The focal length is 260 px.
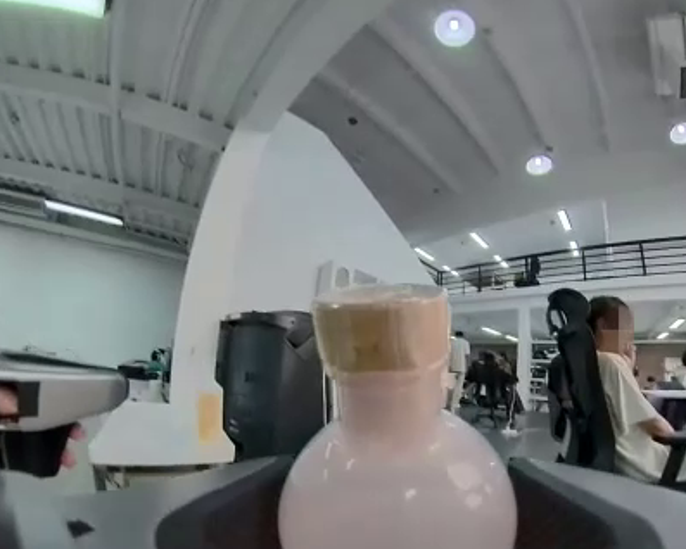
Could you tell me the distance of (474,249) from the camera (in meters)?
7.513

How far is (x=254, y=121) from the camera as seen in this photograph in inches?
69.57

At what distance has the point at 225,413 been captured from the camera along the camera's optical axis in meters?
1.271

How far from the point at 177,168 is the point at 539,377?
7341mm

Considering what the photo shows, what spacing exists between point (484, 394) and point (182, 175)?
4.917 meters

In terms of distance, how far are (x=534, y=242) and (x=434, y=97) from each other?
15.347ft

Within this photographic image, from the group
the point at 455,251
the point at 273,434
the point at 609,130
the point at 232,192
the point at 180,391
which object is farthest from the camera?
the point at 455,251

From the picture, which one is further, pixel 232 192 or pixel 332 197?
pixel 332 197

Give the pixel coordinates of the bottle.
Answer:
(396, 527)

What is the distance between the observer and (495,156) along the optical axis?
5.665 metres

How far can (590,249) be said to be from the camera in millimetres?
4158

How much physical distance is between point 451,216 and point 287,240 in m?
5.660

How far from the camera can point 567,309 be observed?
0.699 meters

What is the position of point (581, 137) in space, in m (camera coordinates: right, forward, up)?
(4.951, 4.133, 3.393)

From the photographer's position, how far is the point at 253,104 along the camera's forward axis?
165.9 centimetres

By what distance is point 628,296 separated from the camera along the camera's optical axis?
3139 millimetres

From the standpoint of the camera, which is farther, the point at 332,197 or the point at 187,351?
the point at 332,197

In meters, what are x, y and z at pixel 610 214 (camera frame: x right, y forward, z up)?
(5.822, 4.050, 1.725)
